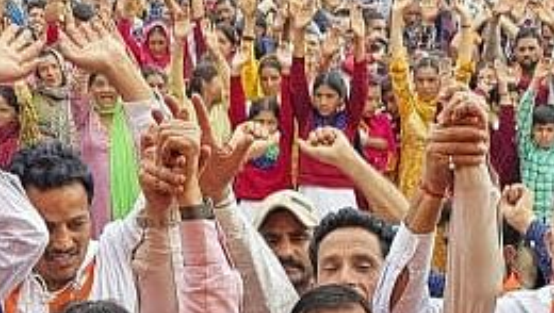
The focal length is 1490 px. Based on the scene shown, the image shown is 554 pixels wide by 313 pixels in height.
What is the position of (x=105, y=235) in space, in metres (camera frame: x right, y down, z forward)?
(-0.47, 0.22, 4.16)

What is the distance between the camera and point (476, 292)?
10.3ft

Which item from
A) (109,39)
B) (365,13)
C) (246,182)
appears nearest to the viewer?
(109,39)

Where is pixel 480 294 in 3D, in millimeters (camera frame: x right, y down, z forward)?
(431, 293, 3143)

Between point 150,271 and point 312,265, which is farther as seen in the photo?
point 312,265

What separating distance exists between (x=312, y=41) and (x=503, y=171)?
6.16 feet

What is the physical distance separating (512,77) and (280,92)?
1.56 meters

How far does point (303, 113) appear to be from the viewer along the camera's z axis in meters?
7.67

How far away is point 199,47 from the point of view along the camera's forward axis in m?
10.9

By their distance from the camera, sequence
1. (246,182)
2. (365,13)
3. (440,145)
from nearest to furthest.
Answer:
(440,145), (246,182), (365,13)

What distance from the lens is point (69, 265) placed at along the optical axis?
13.5 ft

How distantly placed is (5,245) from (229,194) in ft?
2.32

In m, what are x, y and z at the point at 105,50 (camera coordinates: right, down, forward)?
(-0.42, -0.26, 3.68)

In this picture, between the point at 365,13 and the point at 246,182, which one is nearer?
the point at 246,182

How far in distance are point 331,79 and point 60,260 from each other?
3725mm

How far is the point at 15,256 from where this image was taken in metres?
3.84

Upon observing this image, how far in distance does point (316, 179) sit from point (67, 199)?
311 cm

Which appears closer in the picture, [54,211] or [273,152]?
[54,211]

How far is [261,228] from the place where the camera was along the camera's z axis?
4.28 m

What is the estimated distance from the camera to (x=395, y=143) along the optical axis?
798 centimetres

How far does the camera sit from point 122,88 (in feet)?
12.5

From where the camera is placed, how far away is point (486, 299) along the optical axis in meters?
3.14

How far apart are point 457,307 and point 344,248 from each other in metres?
0.54
